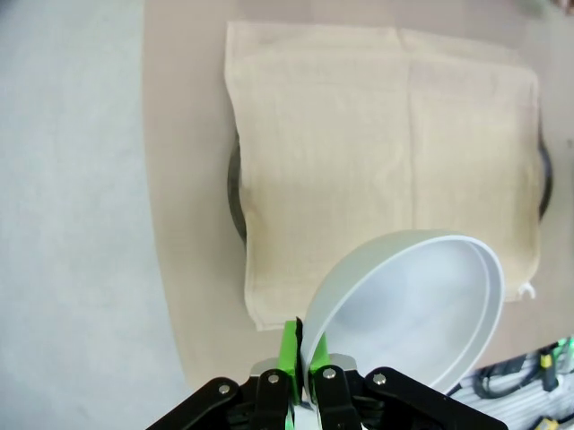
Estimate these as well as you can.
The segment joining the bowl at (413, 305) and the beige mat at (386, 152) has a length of 25 cm.
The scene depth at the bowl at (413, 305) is 17 cm.
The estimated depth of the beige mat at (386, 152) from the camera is 38 cm.
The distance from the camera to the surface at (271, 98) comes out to 35 cm.
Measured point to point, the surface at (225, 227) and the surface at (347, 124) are 19 cm apart.
